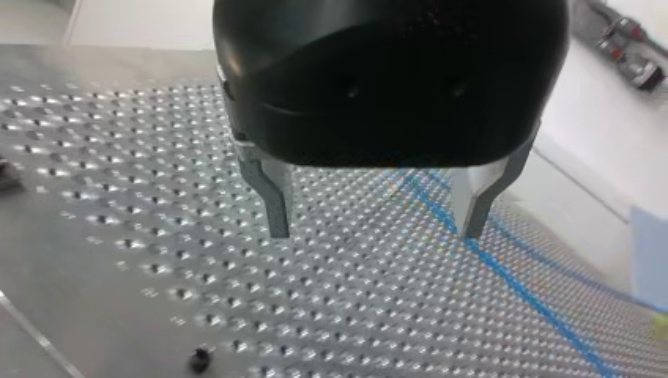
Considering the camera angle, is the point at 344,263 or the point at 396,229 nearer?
the point at 344,263

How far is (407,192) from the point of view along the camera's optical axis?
1.816 ft

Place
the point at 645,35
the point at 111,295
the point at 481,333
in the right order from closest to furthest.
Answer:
the point at 111,295
the point at 481,333
the point at 645,35

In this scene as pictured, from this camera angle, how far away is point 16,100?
290 mm

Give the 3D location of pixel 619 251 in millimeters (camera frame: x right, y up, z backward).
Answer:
(684, -115, -1173)

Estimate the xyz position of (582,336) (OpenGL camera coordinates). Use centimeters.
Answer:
(26.6, -14.5, -52.8)

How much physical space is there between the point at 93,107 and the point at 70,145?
0.053 m

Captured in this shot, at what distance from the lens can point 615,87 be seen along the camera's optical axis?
130.7 centimetres

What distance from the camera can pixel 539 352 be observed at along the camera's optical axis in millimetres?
440

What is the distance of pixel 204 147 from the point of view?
372mm

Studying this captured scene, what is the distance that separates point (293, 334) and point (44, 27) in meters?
1.860

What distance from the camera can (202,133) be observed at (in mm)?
387

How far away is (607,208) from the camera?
1.164 m

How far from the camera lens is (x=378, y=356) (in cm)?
30.4

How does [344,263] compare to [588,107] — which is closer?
[344,263]

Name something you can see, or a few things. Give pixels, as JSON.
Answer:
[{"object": "cable", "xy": [511, 284]}]

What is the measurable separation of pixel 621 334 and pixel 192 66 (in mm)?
605

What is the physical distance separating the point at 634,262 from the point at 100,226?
99.4cm
